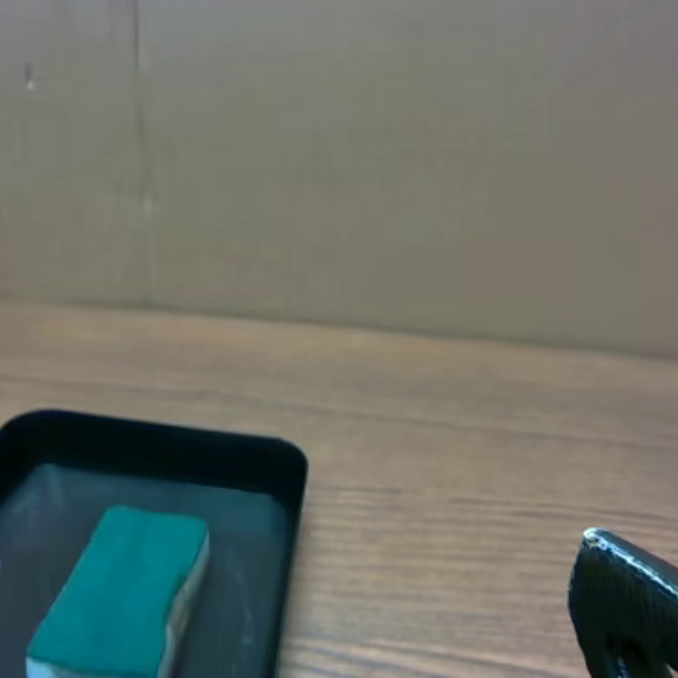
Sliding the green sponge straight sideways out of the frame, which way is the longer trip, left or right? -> Right.
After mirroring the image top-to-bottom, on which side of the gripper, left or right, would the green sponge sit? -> Left.
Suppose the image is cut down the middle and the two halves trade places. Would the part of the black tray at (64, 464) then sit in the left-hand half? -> No.
